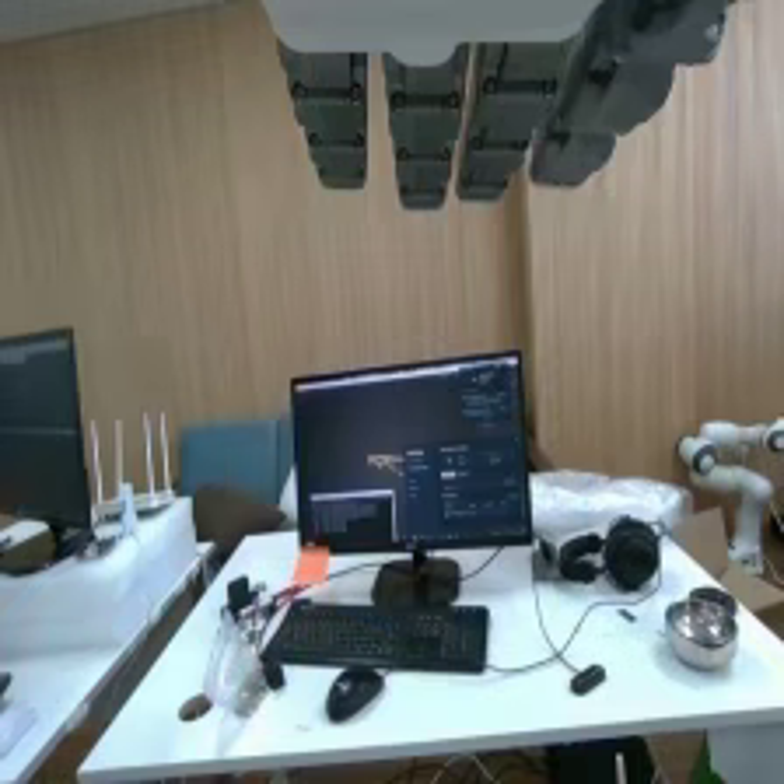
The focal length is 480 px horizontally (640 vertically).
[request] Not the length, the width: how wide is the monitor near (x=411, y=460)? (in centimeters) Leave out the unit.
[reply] 53.6
